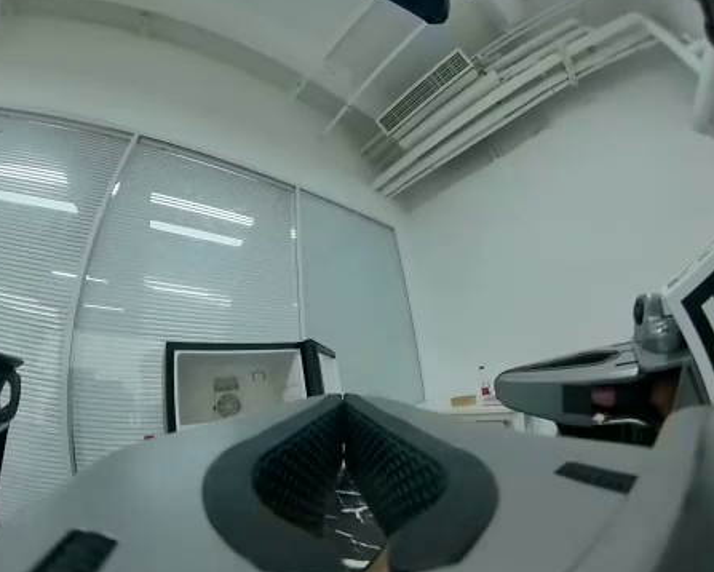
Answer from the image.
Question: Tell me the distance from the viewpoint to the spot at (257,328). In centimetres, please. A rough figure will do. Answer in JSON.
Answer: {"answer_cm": 120}

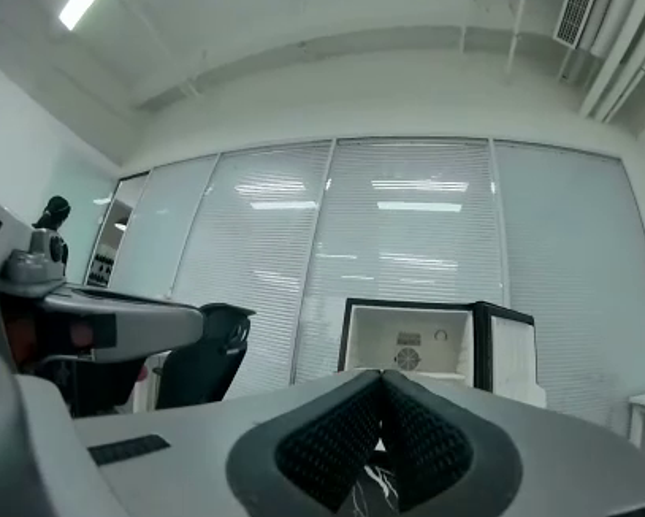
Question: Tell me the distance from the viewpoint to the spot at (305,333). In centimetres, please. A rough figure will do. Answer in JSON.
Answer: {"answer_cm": 135}

